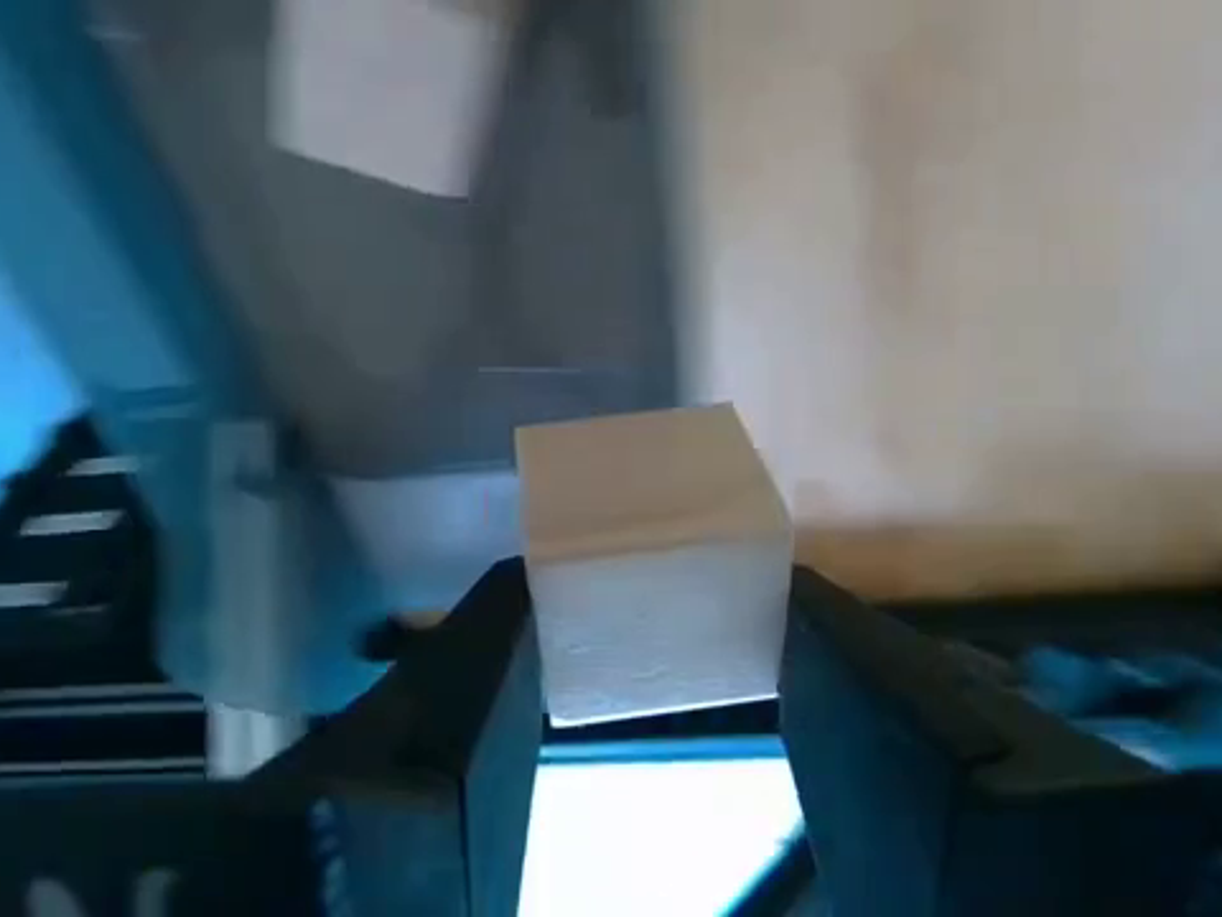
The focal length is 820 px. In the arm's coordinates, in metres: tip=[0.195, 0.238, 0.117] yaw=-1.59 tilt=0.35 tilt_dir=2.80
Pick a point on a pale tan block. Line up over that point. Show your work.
Pale tan block: at (645, 566)
Spot straight below the gripper: (666, 591)
Error right in the picture ≈ -0.003 m
Error up in the picture ≈ 0.016 m
Picture right, in the arm's axes = (cos(yaw), sin(yaw)) = (cos(-1.59), sin(-1.59)) = (-0.019, -1.000)
Picture up, in the arm's axes = (-sin(yaw), cos(yaw)) = (1.000, -0.019)
Move = error right × picture right + error up × picture up = -0.003 × (-0.019, -1.000) + 0.016 × (1.000, -0.019) = (0.016, 0.003) m
Goal = tip + move = (0.195, 0.238) + (0.016, 0.003) = (0.211, 0.241) m
Length of the move = √(0.016² + 0.003²) = 0.016 m
Lined up already (within 0.02 m)? 0.016 < 0.02, so yes
